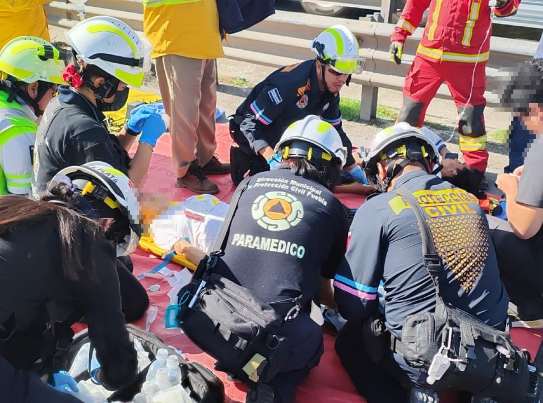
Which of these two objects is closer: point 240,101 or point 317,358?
point 317,358

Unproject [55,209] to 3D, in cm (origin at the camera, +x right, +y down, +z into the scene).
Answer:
(-73, 3, 186)

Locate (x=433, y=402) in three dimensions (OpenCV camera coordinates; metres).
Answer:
(0.73, 0.90, 2.45)

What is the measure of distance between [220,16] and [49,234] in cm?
310

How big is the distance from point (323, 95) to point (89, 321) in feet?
9.48

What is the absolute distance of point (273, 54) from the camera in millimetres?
6777

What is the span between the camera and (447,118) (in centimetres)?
679

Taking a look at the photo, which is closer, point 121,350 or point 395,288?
point 121,350

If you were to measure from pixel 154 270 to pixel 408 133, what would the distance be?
1866 millimetres

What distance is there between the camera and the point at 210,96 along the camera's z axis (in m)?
4.81

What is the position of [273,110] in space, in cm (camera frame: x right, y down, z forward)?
(2, -71, 422)

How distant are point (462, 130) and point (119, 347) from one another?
12.1 feet

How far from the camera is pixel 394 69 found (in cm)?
598

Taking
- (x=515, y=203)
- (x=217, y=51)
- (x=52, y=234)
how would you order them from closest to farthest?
(x=52, y=234) < (x=515, y=203) < (x=217, y=51)

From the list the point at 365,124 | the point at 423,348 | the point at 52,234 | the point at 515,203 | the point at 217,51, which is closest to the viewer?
the point at 52,234

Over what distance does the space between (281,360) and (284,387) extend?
0.87 feet

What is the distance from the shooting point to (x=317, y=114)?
4.43 meters

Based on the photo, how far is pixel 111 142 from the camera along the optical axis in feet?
9.95

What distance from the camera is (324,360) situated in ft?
9.72

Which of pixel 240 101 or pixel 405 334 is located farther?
pixel 240 101

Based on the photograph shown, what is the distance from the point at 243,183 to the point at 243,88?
16.3 feet

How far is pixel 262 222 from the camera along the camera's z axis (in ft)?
8.41

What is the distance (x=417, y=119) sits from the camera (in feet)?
16.4
